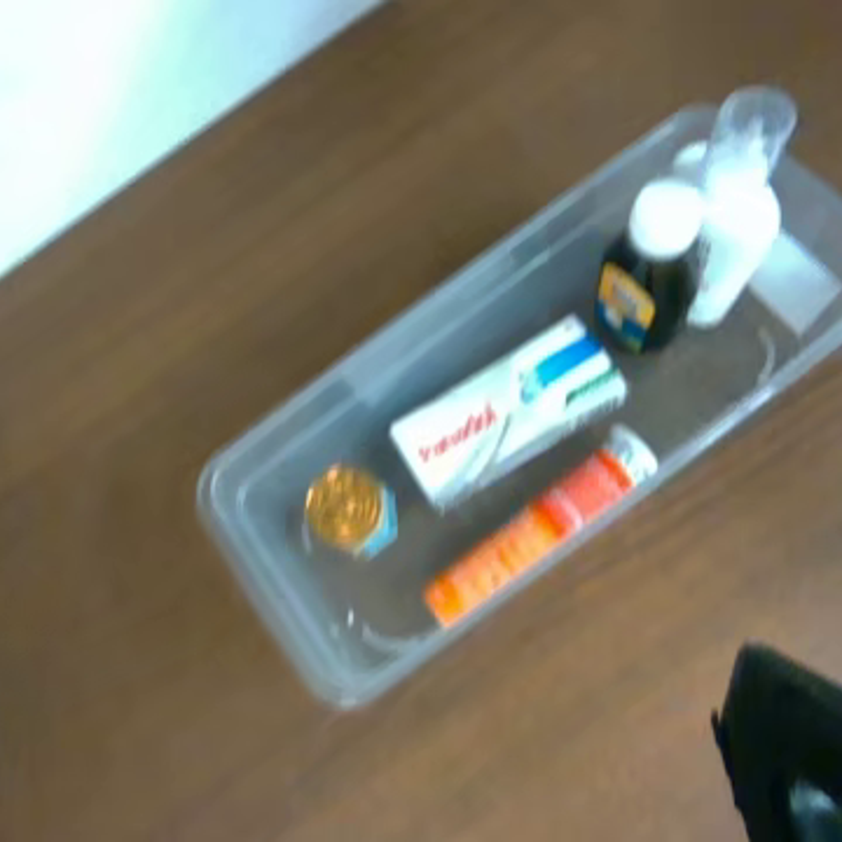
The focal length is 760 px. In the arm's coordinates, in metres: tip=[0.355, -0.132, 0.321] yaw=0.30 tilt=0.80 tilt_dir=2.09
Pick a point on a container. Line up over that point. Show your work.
Container: at (342, 609)
Going straight down, the gripper lands at: (491, 680)
Error right in the picture ~ -0.082 m
Error up in the picture ~ 0.037 m
Picture right, in the arm's axes = (cos(yaw), sin(yaw)) = (cos(0.30), sin(0.30)) = (0.955, 0.296)
Picture up, in the arm's axes = (-sin(yaw), cos(yaw)) = (-0.296, 0.955)
Move = error right * picture right + error up * picture up = -0.082 * (0.955, 0.296) + 0.037 * (-0.296, 0.955) = (-0.089, 0.011) m
New position = tip + move = (0.355, -0.132) + (-0.089, 0.011) = (0.266, -0.121) m
Length of the move = sqrt((-0.089)**2 + 0.011**2) = 0.090 m
Lined up before the move (within 0.02 m)? 0.090 >= 0.02, so no
